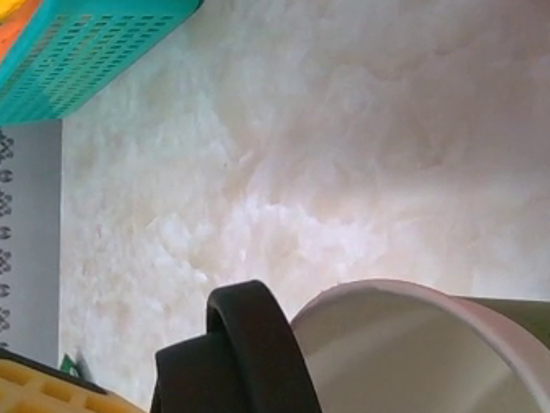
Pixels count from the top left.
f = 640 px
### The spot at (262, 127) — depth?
0.358 m

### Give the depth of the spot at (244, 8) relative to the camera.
0.377 m

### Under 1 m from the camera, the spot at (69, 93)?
yes

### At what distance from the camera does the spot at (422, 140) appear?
0.261 m

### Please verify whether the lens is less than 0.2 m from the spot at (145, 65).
no

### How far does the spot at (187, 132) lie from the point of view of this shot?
0.431 m

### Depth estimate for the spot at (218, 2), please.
0.402 m

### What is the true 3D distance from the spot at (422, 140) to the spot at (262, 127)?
0.118 m

